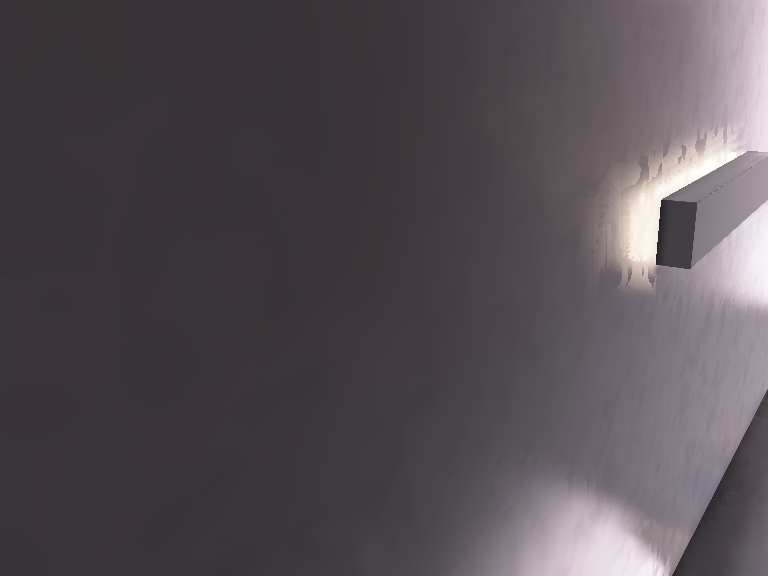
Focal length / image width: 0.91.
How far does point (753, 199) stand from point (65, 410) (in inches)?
26.58

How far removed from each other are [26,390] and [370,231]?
123 mm

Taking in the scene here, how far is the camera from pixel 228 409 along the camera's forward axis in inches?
7.97

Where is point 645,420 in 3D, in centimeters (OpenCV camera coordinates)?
(21.6, 11.0, 57.8)

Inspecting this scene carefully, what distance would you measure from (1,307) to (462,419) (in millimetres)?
216

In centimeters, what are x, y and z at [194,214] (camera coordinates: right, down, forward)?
(-4.9, -1.9, 18.2)

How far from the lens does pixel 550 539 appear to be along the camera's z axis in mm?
440

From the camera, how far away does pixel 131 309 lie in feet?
0.562

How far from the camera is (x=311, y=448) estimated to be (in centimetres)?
23.6

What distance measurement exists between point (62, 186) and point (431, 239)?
5.94 inches

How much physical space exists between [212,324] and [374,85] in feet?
0.318

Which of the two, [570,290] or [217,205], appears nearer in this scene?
[217,205]

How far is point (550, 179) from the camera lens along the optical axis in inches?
13.94

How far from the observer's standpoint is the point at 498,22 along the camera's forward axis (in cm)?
28.9

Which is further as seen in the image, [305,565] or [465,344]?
[465,344]

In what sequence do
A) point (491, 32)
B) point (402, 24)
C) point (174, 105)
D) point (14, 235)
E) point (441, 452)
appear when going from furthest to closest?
point (441, 452)
point (491, 32)
point (402, 24)
point (174, 105)
point (14, 235)

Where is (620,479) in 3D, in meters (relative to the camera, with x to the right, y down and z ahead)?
(0.185, 0.149, 0.546)

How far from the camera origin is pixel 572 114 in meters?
0.363

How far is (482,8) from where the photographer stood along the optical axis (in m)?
0.277

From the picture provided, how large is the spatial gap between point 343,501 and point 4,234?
0.156 meters

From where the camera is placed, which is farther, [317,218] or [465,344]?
[465,344]

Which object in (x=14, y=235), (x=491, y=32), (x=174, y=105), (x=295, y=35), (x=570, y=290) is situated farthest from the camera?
(x=570, y=290)

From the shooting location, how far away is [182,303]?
18.3cm
